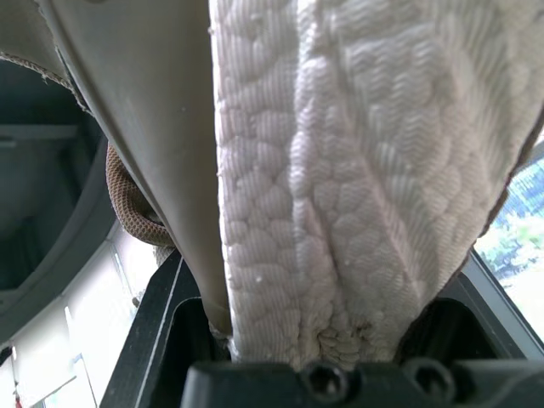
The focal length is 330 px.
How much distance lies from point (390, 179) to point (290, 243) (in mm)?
25

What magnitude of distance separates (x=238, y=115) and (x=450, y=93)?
41mm

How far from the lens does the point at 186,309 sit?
0.063 metres

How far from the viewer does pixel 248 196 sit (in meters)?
0.066

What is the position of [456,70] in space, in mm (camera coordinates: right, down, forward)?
(34, -25, 60)

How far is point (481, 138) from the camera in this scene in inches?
2.70

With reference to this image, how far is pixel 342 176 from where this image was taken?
6.8 cm

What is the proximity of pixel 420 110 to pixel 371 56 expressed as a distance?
0.54 inches

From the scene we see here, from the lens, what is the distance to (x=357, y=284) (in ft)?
0.199

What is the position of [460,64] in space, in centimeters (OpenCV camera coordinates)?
(3.4, -2.6, 6.0)

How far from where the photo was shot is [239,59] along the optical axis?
64 mm

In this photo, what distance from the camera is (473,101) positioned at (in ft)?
0.211

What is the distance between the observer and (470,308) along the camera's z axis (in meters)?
0.063

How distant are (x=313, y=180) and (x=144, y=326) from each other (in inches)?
1.66

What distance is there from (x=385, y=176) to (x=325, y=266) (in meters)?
0.023

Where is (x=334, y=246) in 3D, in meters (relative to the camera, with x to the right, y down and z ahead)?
(0.012, 0.008, 0.063)

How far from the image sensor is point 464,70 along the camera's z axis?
6.1 centimetres
